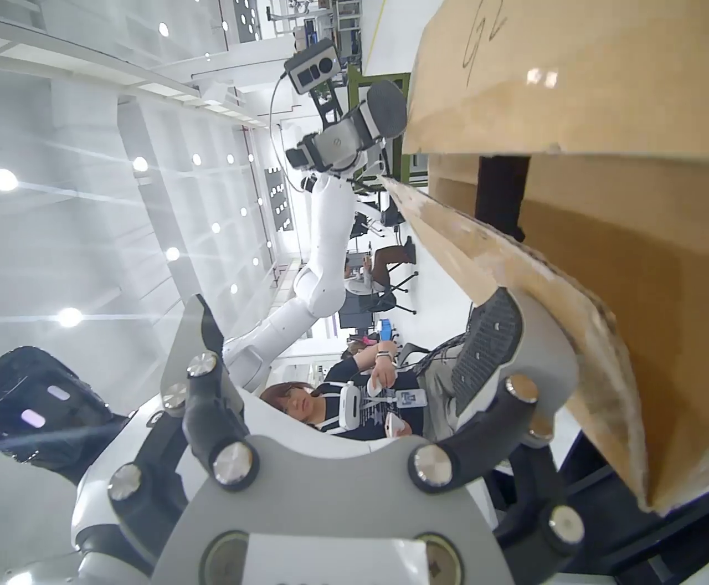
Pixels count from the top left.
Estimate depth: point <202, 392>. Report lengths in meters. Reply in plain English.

The picture puts point <202, 392> at a depth of 0.08 metres.

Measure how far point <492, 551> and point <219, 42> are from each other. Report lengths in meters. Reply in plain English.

The segment joining point <492, 551> and point <219, 42> has a length of 7.43 metres.

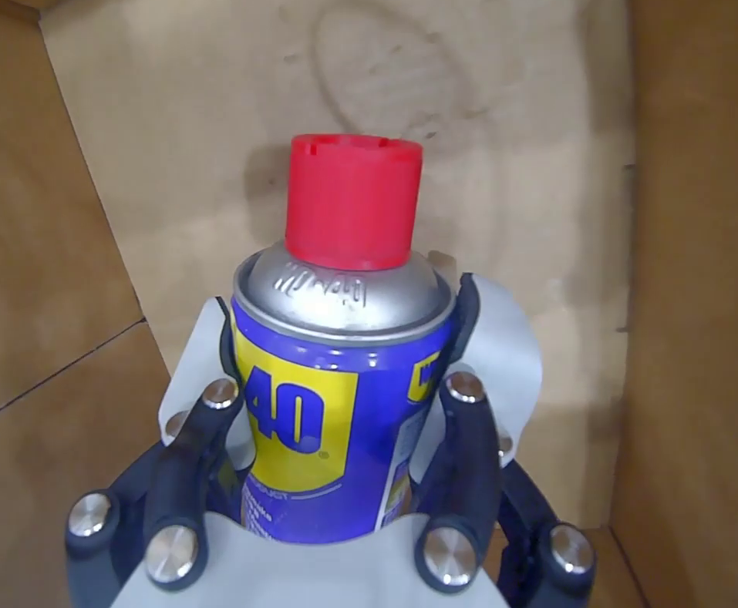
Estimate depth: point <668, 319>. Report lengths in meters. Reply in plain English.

The picture puts point <668, 319> at a depth of 0.12 metres.

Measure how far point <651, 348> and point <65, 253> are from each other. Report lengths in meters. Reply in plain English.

The segment joining point <651, 348> and point <65, 253> has a length of 0.23 metres.

